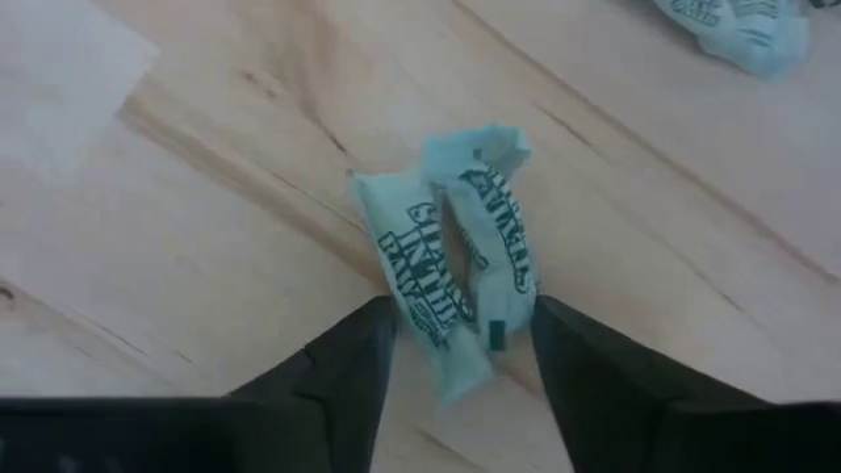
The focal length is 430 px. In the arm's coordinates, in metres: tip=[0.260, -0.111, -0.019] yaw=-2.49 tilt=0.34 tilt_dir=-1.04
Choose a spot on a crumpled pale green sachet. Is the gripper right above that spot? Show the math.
Crumpled pale green sachet: at (418, 270)
Where the gripper would land: (463, 311)
Gap right in the image ≈ -0.012 m
Gap up in the image ≈ 0.012 m
Image right, in the arm's axes = (cos(yaw), sin(yaw)) = (cos(-2.49), sin(-2.49)) = (-0.795, -0.606)
Image up, in the arm's axes = (-sin(yaw), cos(yaw)) = (0.606, -0.795)
Move = gap right × image right + gap up × image up = -0.012 × (-0.795, -0.606) + 0.012 × (0.606, -0.795) = (0.017, -0.002) m
Target = tip + move = (0.260, -0.111) + (0.017, -0.002) = (0.277, -0.113) m
Length of the move = √(0.017² + (-0.002)²) = 0.017 m
Lined up (within 0.02 m)? 0.017 < 0.02, so yes
